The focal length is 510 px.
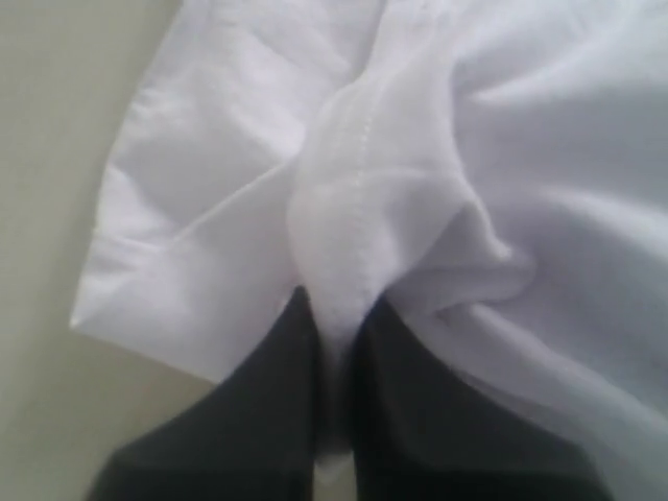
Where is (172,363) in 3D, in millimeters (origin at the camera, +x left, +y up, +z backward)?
(45, -39, -146)

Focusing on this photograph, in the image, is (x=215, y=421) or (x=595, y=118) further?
(x=595, y=118)

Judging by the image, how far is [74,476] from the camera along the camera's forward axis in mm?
146

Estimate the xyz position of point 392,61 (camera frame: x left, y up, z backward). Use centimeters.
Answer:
(-1.8, 5.0, -15.7)

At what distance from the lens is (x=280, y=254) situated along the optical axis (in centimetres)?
15.2

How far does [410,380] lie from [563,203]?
9.1cm

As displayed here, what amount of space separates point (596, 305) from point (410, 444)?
107mm

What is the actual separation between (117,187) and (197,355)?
5.5cm

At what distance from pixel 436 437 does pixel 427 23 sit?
0.131m

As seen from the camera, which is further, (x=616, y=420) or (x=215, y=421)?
(x=616, y=420)

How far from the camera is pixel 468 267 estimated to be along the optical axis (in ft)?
0.476

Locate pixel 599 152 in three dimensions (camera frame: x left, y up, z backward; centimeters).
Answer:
(-7.8, 2.2, -15.2)

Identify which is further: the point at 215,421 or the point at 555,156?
the point at 555,156

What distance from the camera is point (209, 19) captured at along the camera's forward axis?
16.7cm

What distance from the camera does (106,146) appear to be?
6.53 inches

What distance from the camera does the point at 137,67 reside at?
0.172 meters

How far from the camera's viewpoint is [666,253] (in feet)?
0.462

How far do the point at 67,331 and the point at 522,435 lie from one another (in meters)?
0.136

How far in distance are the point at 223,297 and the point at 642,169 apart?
128mm

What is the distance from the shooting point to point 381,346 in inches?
3.64

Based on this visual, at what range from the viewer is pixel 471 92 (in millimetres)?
151
